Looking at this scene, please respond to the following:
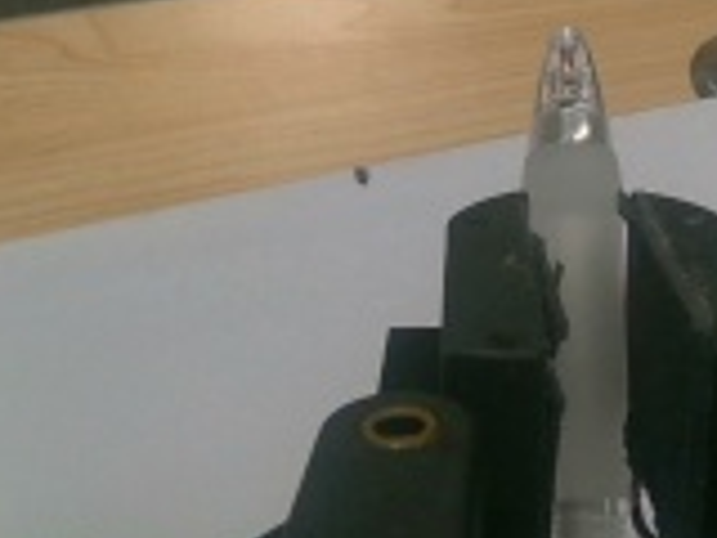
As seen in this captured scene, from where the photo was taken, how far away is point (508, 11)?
1.136 feet

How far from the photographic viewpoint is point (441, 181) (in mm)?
280

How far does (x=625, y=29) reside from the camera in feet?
1.125

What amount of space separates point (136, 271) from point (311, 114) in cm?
8.6

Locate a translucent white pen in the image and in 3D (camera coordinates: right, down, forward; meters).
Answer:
[584, 208], at (0.024, -0.006, 0.102)

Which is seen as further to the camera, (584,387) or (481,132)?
(481,132)

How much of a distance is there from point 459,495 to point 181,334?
0.636 ft

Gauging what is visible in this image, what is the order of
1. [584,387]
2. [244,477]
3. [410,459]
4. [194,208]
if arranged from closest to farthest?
[410,459] < [584,387] < [244,477] < [194,208]

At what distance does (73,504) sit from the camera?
0.231 m

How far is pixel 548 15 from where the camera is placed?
1.135ft

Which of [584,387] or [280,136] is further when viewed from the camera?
[280,136]

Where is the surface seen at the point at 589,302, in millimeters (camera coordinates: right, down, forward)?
(24, 3, 98)

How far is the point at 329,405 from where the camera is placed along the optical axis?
24.4 centimetres

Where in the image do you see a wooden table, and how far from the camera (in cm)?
(87, 109), 31.8 cm

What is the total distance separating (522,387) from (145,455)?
0.574ft

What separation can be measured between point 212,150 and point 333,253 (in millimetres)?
67

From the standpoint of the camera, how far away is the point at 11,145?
311 millimetres

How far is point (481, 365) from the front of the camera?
0.256 ft

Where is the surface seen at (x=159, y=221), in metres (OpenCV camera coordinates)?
(-0.053, -0.013, 0.272)
